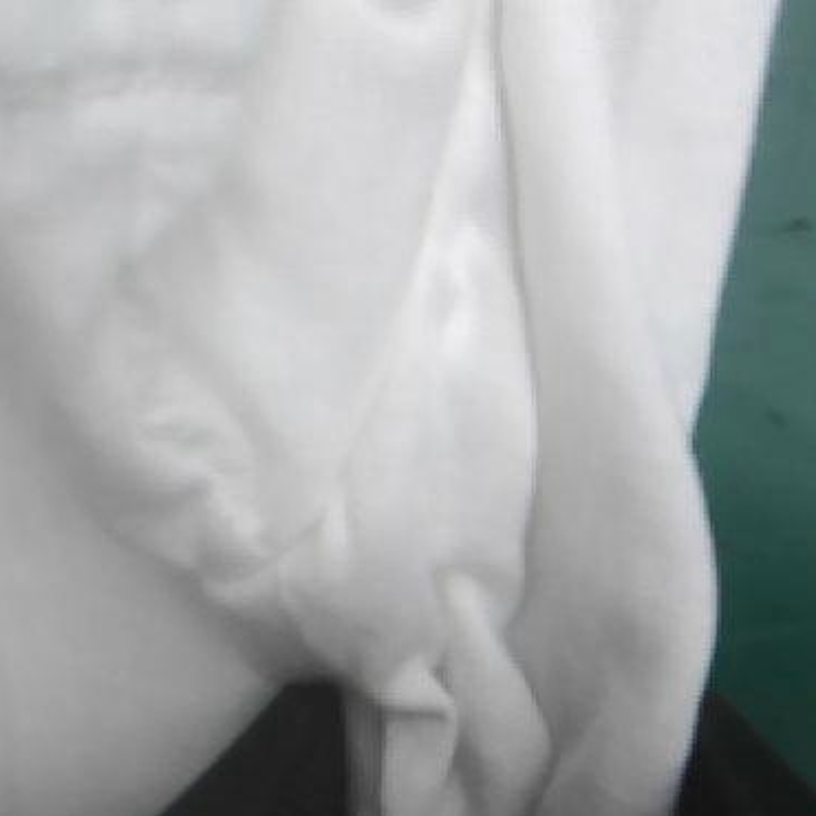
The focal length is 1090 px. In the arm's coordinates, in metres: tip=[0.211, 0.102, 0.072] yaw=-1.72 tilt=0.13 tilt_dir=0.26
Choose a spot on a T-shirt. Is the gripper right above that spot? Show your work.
T-shirt: at (115, 439)
Spot straight below the gripper: (498, 764)
Error right in the picture ≈ -0.037 m
Error up in the picture ≈ 0.039 m
Picture right, in the arm's axes = (cos(yaw), sin(yaw)) = (cos(-1.72), sin(-1.72)) = (-0.149, -0.989)
Picture up, in the arm's axes = (-sin(yaw), cos(yaw)) = (0.989, -0.149)
Move = error right × picture right + error up × picture up = -0.037 × (-0.149, -0.989) + 0.039 × (0.989, -0.149) = (0.044, 0.031) m
New position = tip + move = (0.211, 0.102) + (0.044, 0.031) = (0.255, 0.133) m
Distance to move = √(0.044² + 0.031²) = 0.054 m
Lined up (within 0.02 m)? 0.054 ≥ 0.02, so no
